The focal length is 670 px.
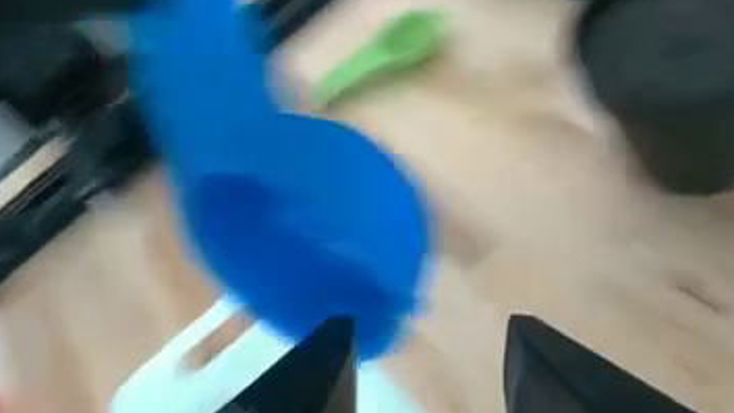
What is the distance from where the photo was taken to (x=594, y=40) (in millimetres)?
372

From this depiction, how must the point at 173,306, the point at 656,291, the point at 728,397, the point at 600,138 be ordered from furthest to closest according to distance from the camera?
the point at 173,306, the point at 600,138, the point at 656,291, the point at 728,397

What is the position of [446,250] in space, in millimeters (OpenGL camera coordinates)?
(53, -29, -445)

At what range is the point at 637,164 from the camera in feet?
1.30

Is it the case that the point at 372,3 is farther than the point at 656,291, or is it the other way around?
the point at 372,3

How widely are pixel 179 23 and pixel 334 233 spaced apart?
5.6 centimetres

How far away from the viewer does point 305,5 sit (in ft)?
2.30

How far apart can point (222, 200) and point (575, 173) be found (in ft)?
1.07

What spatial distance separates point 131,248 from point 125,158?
11.1cm

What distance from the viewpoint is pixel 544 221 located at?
16.67 inches

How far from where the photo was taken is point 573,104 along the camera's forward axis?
470mm

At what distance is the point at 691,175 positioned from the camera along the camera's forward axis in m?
0.38

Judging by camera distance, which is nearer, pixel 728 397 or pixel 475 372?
pixel 728 397

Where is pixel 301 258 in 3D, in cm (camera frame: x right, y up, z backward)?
(-1.5, -1.2, -15.6)

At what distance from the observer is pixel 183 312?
0.52 meters

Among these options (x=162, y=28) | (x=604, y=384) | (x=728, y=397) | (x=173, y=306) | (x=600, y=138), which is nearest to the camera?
(x=604, y=384)

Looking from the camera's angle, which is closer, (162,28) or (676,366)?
(162,28)

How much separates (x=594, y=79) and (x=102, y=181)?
48.8cm

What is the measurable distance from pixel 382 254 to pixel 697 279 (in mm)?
265

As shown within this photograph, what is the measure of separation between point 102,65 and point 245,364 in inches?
15.56

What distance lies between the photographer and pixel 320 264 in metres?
0.16

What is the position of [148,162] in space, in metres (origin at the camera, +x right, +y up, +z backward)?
(-0.219, 0.043, -0.671)

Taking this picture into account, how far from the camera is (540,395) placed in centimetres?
8.6
